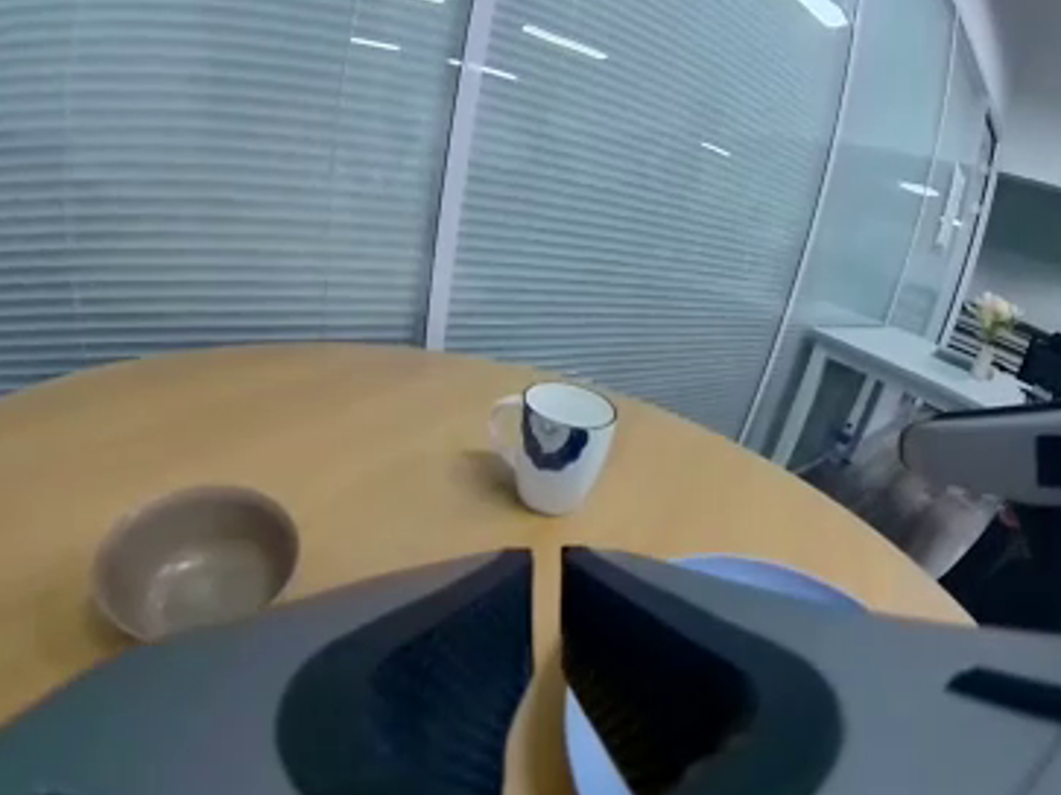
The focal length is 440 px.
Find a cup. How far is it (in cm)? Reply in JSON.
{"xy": [553, 434], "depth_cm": 32.4}
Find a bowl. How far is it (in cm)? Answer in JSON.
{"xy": [197, 556], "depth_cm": 22.3}
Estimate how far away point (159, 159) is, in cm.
43.1
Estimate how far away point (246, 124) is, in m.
0.472
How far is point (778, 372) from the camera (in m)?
1.357
